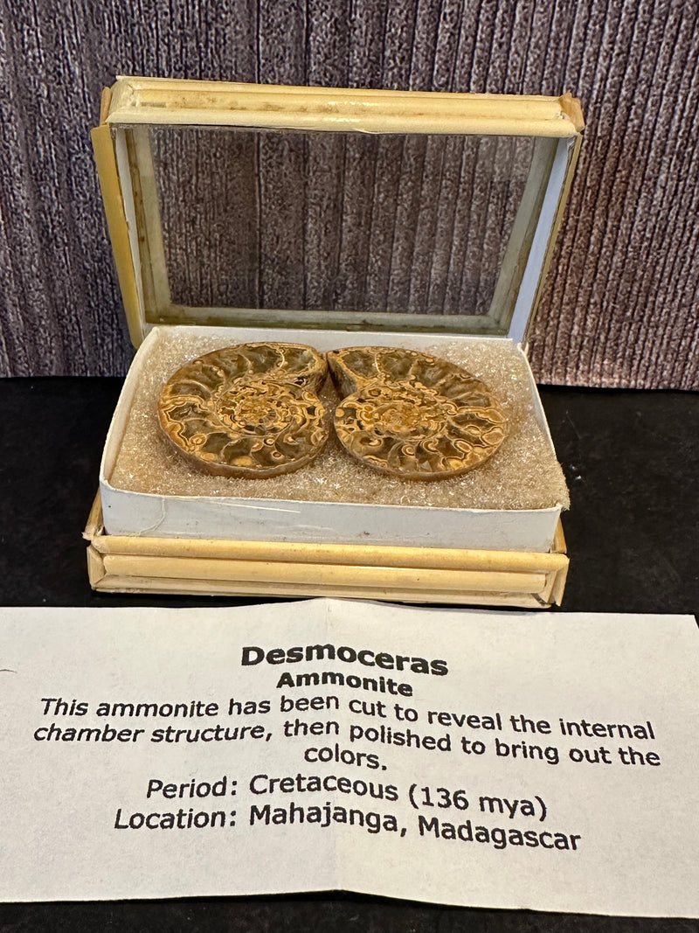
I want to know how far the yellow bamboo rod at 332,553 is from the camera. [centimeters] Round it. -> 25 cm
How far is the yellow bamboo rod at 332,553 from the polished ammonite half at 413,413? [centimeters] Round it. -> 4 cm
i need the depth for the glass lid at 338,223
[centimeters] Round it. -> 29 cm
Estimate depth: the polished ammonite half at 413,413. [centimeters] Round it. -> 27 cm
